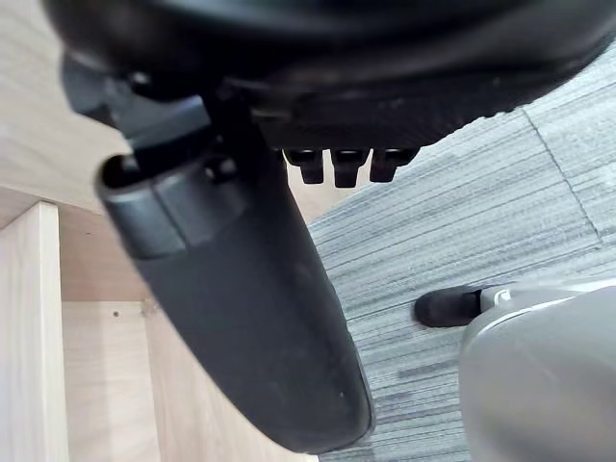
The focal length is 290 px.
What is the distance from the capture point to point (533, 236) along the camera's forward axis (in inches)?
20.30

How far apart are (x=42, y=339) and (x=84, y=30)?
1.129ft

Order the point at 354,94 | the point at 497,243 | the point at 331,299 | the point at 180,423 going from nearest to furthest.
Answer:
1. the point at 354,94
2. the point at 331,299
3. the point at 497,243
4. the point at 180,423

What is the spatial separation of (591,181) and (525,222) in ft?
0.403

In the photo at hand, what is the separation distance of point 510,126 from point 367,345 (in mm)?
511

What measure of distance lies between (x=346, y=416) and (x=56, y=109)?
0.970ft

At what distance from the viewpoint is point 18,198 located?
27.7 cm

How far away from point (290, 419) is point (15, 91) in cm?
28.6

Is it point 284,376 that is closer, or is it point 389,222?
point 284,376

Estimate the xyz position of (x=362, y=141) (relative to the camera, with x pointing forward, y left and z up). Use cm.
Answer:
(6.6, -1.1, 2.1)

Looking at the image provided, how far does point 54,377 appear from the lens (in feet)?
0.883

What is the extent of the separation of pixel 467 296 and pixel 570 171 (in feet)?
0.931

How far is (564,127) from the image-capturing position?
1.729 feet

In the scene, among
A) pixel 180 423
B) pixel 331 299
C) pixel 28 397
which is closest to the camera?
pixel 331 299

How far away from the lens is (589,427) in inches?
4.08

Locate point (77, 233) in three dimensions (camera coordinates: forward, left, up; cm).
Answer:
(35.4, 28.8, -0.1)

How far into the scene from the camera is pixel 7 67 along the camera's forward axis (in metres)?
0.189

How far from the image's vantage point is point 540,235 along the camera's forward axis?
513mm

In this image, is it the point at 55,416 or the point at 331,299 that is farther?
the point at 55,416

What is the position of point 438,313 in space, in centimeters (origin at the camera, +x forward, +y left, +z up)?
(53.3, -22.7, -14.7)

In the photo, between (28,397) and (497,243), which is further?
(497,243)

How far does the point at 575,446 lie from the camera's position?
0.351 ft

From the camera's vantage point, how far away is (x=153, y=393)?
66.5 centimetres
